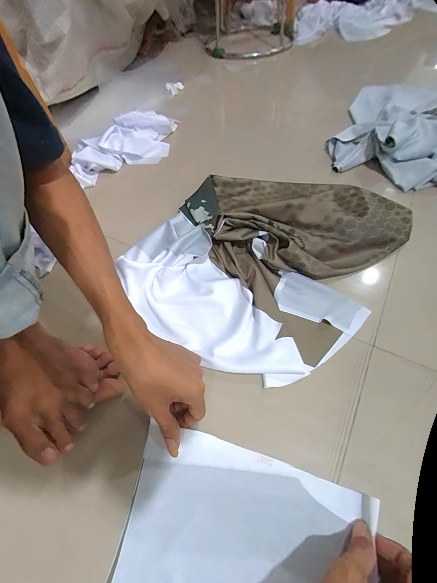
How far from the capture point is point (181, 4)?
1240mm

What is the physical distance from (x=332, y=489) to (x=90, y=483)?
0.883 feet

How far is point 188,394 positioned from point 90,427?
0.498ft

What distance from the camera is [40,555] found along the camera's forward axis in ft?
0.902

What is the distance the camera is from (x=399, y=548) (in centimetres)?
24.3

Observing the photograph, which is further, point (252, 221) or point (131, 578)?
point (252, 221)

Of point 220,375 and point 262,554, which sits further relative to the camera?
point 220,375

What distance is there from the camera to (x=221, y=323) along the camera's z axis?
0.405m

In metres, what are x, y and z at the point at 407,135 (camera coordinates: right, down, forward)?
(0.442, -0.365, 0.634)

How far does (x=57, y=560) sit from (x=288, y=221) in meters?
0.524

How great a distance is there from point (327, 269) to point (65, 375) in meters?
0.403

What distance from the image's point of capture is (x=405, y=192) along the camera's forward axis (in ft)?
1.979

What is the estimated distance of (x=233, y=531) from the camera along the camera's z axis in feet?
0.900

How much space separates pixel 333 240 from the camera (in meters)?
0.456

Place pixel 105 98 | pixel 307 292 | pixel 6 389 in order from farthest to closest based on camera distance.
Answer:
1. pixel 105 98
2. pixel 307 292
3. pixel 6 389

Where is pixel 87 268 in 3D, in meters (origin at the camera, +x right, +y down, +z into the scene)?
(-0.133, -0.023, 0.274)

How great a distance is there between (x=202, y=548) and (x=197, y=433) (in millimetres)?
102

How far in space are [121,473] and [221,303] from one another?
247 mm

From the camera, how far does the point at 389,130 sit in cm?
60.0

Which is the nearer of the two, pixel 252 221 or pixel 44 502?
pixel 44 502

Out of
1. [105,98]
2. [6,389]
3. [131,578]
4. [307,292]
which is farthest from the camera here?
[105,98]

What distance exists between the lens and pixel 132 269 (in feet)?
1.382

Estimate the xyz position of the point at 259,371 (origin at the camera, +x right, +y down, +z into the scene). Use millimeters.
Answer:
(54, 104, 355)
